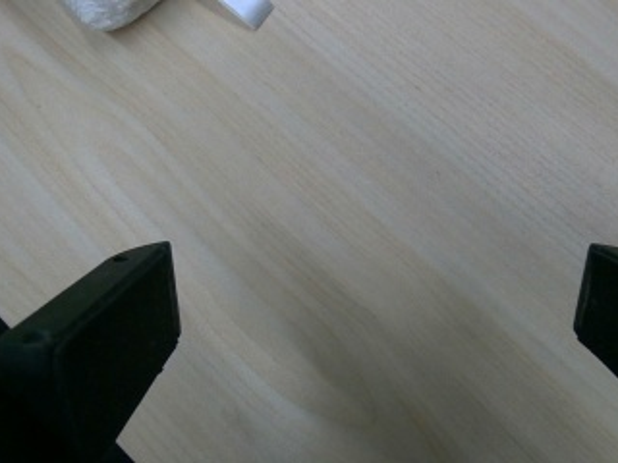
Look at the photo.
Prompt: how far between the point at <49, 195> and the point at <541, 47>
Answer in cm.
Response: Approximately 17.2 cm.

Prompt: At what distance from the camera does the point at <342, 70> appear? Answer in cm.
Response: Approximately 13.9 cm.

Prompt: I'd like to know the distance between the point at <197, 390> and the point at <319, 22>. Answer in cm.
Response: Approximately 12.8 cm.

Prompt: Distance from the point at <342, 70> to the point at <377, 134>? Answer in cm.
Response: Approximately 2.5 cm.

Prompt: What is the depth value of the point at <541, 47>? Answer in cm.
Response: Approximately 13.0 cm.

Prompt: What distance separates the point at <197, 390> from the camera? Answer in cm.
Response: Approximately 13.8 cm.

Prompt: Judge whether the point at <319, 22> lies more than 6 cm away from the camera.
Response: Yep.

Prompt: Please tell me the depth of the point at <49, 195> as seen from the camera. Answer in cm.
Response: Approximately 15.0 cm.

